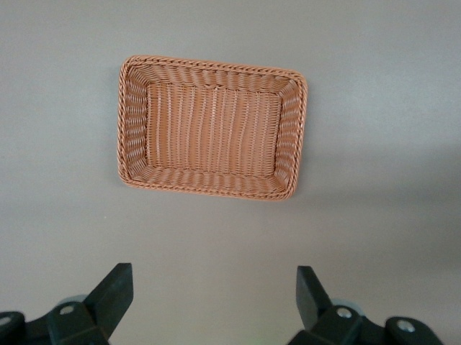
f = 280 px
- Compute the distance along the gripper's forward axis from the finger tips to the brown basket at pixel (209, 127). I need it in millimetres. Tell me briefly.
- 420mm from the fingertips.
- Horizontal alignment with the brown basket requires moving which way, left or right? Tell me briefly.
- Looks like left.
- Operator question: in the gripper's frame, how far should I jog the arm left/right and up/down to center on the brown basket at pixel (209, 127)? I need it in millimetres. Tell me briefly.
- Move the gripper 39mm to the left and 124mm up.
